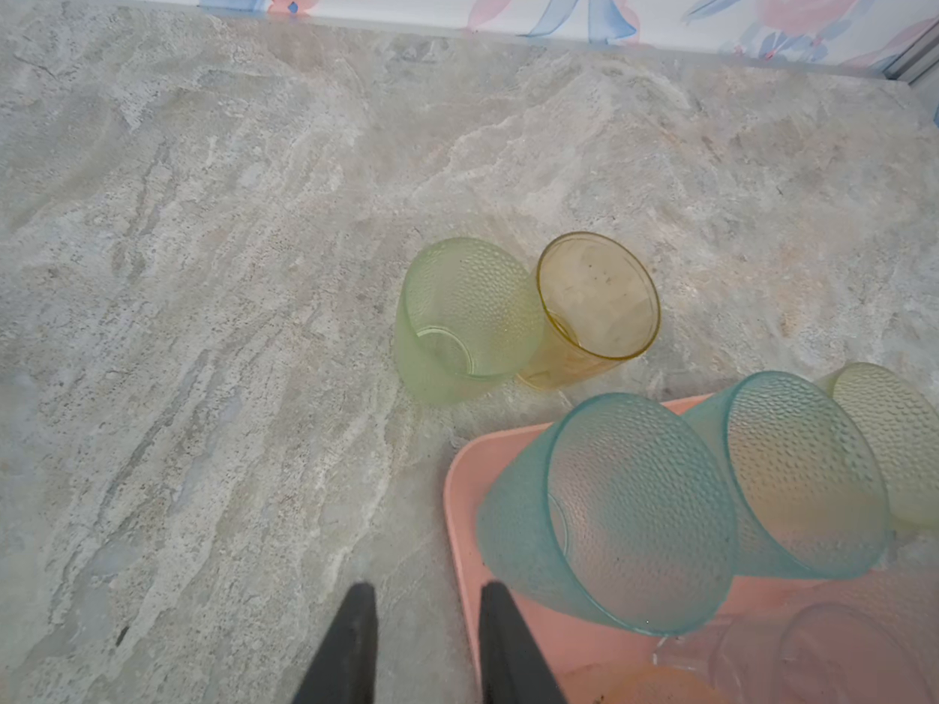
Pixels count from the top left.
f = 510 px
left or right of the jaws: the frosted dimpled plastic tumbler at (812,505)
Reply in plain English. Aligning the TCP with the frosted dimpled plastic tumbler at (812,505) requires a shift to the right.
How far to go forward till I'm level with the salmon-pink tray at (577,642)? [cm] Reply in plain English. To be level with the salmon-pink tray at (577,642), the gripper must still advance 10.6 centimeters.
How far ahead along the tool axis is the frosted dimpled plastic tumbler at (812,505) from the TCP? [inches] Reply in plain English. Ignoring sideways offset, the frosted dimpled plastic tumbler at (812,505) is ahead of the fingertips along the gripper's pointing direction by 3.5 inches.
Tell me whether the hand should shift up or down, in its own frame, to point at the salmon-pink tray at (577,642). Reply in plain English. For pointing at the salmon-pink tray at (577,642), the required vertical shift in gripper coordinates is down.
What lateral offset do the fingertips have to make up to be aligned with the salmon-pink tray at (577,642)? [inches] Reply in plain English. The off-center distance of the salmon-pink tray at (577,642) from the gripper centerline is 3.1 inches to the right.
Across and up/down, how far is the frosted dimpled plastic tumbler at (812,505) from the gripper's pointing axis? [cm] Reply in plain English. To center the frosted dimpled plastic tumbler at (812,505) on the tool axis, the gripper moves 15.7 centimeters to the right and 6.9 centimeters down.
